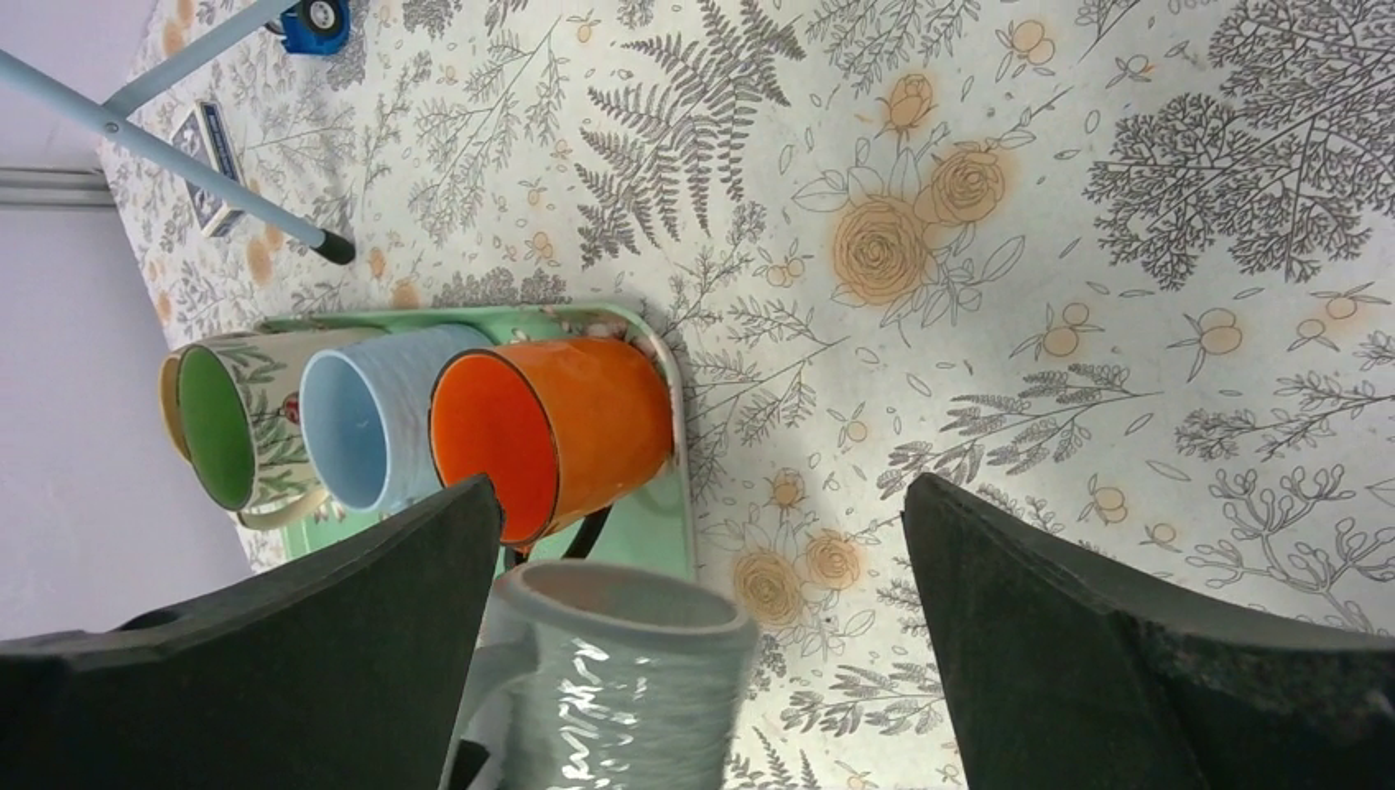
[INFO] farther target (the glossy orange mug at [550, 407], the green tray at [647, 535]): green tray
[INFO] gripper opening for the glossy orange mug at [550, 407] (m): 0.115
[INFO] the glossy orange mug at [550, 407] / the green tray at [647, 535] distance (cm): 12.5
